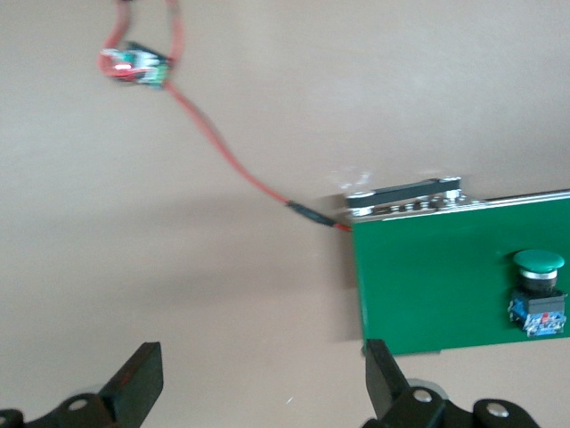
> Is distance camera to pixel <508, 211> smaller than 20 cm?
no
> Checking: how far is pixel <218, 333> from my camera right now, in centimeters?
44.5 cm
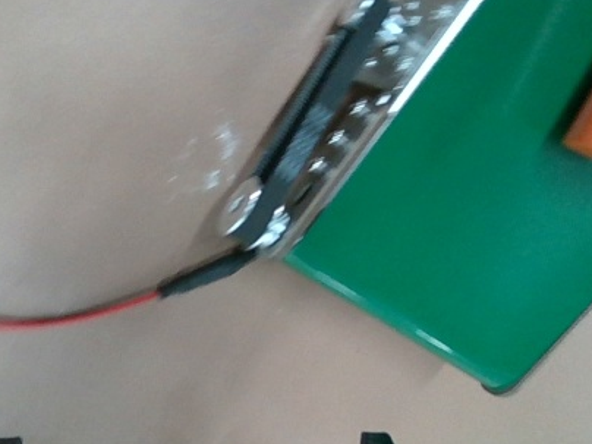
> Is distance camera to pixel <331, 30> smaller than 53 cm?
yes
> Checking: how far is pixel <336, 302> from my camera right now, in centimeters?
34.3 cm
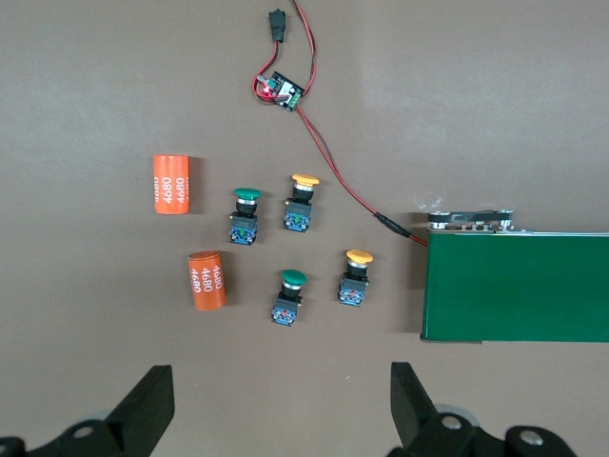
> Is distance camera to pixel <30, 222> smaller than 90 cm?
yes
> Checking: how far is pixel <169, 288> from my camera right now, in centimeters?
57.7 cm
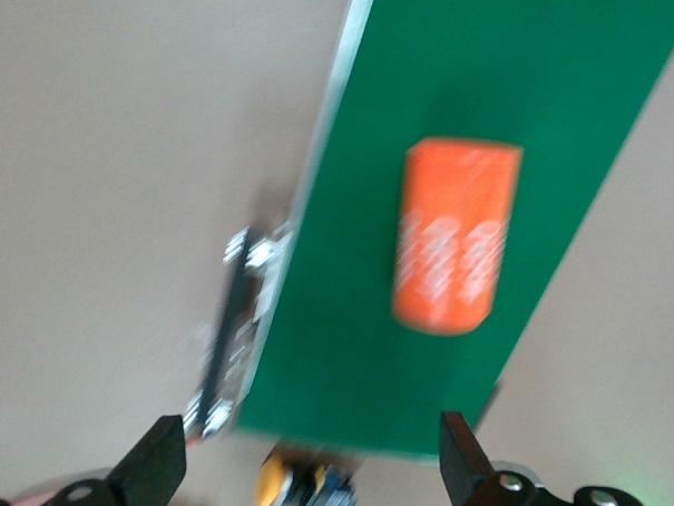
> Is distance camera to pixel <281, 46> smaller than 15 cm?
no
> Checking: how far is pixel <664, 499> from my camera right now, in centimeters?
43.4 cm
